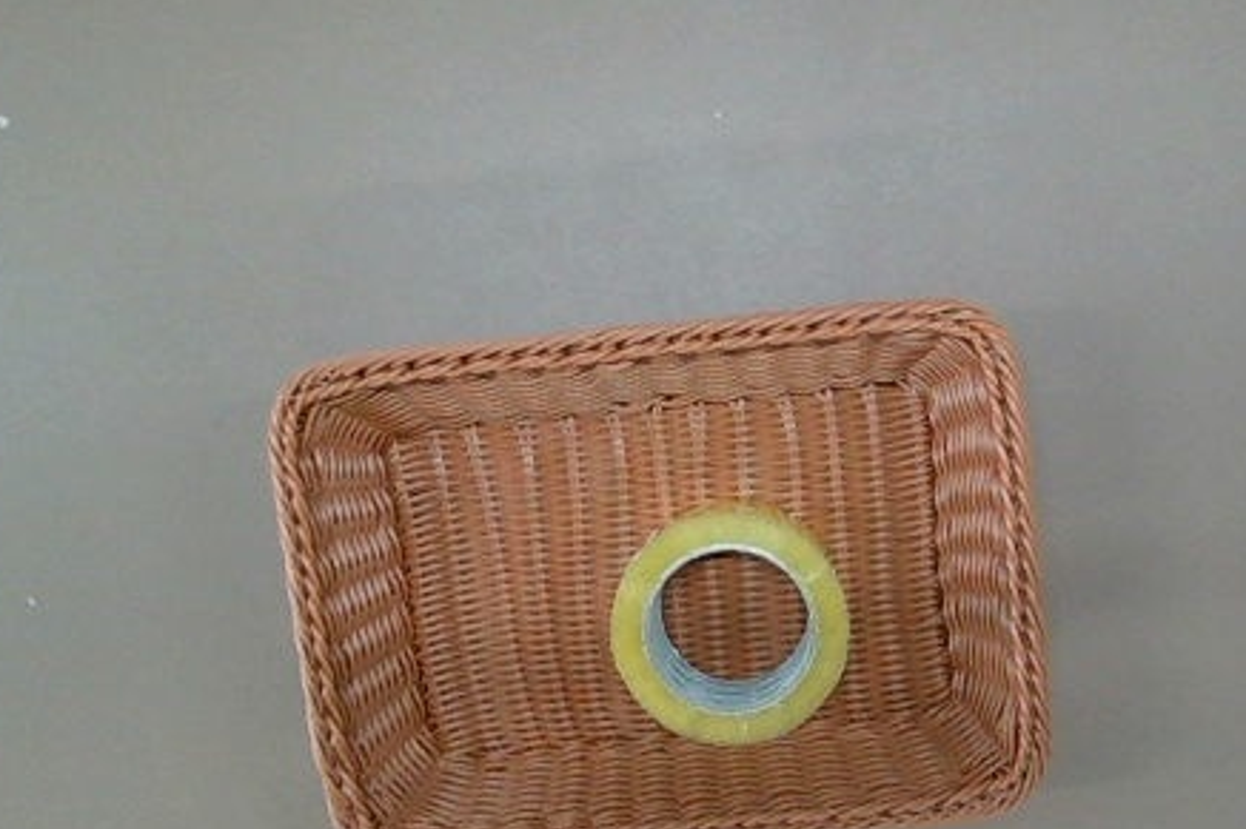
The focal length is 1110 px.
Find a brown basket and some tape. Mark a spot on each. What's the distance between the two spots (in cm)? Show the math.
Brown basket: pixel (469, 491), depth ≈ 56.0 cm
Tape: pixel (711, 707), depth ≈ 52.1 cm
Offset in the image plane ≈ 16.0 cm
Depth offset = 56.0 - 52.1 = 3.9 cm
Total distance = √(offset in the image plane² + depth offset²) = √(16.0² + 3.9²) = 16.5 cm
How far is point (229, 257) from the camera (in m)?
0.551
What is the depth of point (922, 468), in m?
0.558
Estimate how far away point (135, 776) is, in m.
0.581
